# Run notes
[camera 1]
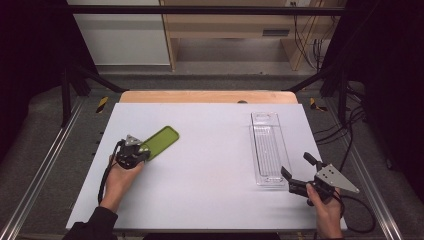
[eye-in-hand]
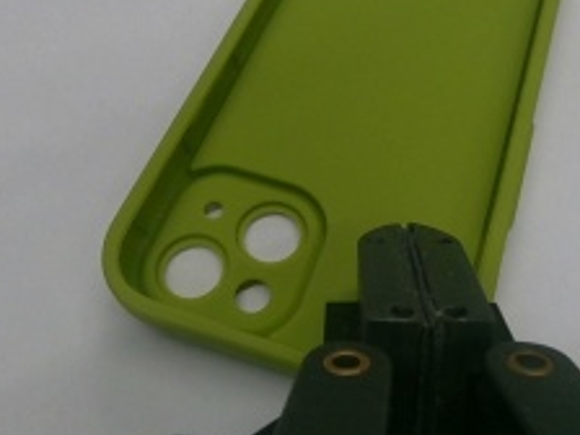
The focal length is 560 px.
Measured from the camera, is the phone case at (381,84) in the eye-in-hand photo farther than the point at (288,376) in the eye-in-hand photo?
Yep
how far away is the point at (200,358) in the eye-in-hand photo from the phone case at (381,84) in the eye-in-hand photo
About 79mm
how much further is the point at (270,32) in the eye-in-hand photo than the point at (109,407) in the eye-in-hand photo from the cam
About 41mm
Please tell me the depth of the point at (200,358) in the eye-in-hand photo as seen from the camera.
About 116mm
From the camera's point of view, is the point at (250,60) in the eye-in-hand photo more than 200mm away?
Nope
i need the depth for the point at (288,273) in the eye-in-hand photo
About 114mm
